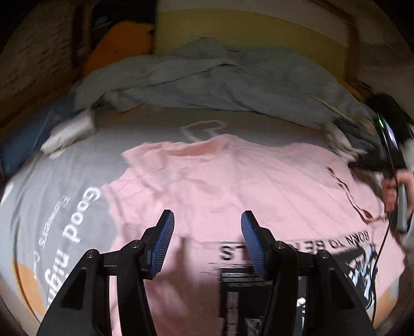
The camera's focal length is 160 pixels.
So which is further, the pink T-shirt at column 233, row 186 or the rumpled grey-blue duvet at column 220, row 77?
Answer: rumpled grey-blue duvet
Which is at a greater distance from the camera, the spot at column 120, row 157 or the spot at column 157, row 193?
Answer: spot at column 120, row 157
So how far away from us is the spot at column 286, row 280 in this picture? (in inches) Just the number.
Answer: 1.9
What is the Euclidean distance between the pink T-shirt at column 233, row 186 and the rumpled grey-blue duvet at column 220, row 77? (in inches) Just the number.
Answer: 17.5
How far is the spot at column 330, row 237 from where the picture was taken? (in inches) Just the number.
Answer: 5.8
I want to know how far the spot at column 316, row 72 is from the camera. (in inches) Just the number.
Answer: 20.6
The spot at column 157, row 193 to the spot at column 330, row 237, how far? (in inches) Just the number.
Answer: 9.6
